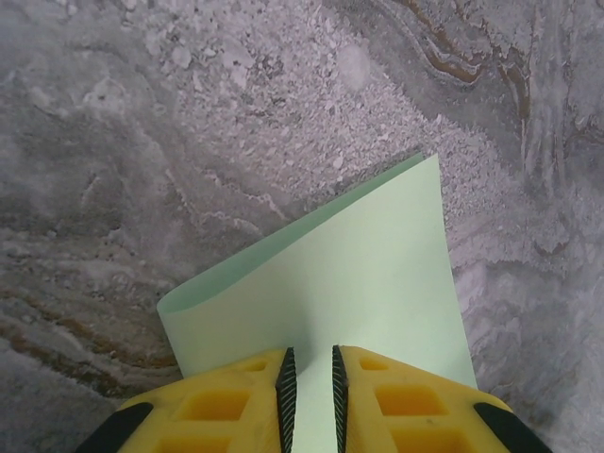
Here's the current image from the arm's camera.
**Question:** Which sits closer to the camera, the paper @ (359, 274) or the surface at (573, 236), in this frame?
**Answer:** the paper @ (359, 274)

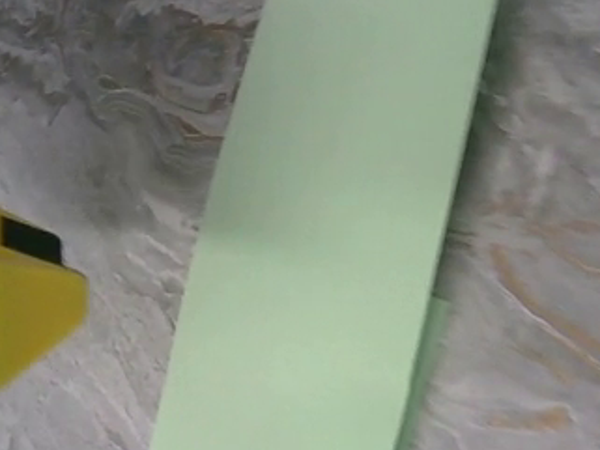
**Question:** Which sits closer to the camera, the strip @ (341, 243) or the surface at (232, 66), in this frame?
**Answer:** the strip @ (341, 243)

